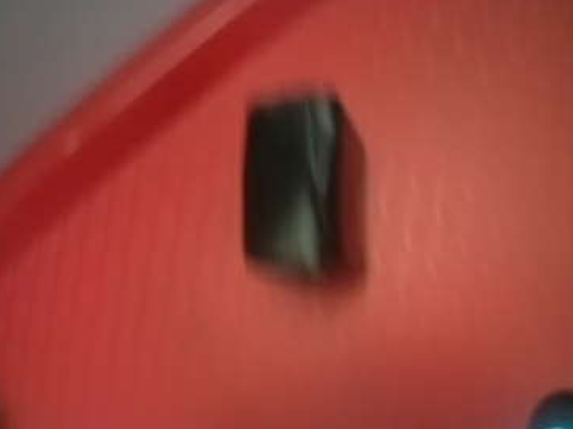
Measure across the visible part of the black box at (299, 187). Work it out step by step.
Actual size ~ 2.1 cm
Opposite edges: (244, 187), (339, 187)
Size in pixels = 339 - 244 = 95 px
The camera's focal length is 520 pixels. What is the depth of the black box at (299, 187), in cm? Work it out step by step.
Distance from the camera = focal length * actual size / size in pixels = 520 * 2.1 / 95 = 11.5 cm
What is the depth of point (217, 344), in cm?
15.9
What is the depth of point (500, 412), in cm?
15.1
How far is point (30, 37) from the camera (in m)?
0.166
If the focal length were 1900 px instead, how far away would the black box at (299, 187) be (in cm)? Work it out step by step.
Distance from the camera = focal length * actual size / size in pixels = 1900 * 2.1 / 95 = 42.0 cm
